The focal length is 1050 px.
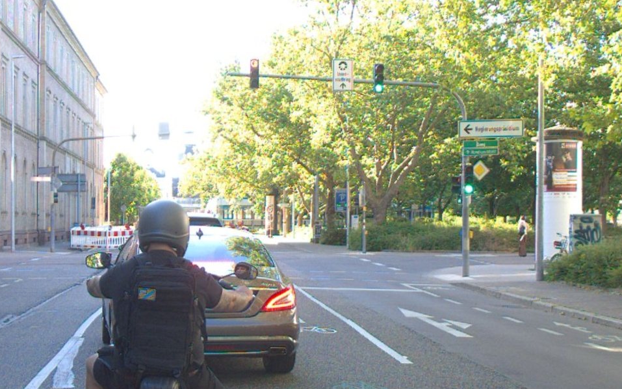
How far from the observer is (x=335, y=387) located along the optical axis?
9.83 meters

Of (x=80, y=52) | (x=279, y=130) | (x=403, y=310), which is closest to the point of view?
(x=403, y=310)

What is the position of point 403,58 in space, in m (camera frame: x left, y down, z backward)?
(-4.31, -6.09, -50.10)

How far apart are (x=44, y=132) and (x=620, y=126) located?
43270 millimetres

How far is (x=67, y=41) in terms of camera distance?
70179mm

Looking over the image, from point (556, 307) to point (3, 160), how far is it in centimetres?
3486

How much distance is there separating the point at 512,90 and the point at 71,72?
34.3 metres

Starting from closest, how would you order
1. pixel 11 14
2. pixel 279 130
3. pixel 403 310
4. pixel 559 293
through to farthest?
pixel 403 310, pixel 559 293, pixel 11 14, pixel 279 130

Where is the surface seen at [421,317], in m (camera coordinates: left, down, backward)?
(-1.80, 1.92, -17.49)

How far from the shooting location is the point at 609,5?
23.5m

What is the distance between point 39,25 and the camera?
195ft

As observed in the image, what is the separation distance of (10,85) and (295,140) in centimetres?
2408

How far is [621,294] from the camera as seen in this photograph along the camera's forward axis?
2179 cm

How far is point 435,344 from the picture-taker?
1355cm

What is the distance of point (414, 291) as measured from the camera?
2438cm

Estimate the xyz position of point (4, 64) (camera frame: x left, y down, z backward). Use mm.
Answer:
(14579, -5932, -48973)

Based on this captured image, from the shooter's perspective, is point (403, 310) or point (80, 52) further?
point (80, 52)

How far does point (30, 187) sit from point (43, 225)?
369 cm

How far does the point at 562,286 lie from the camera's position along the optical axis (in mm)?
24676

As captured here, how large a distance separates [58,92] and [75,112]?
7.81m

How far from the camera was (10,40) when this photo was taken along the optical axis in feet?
165
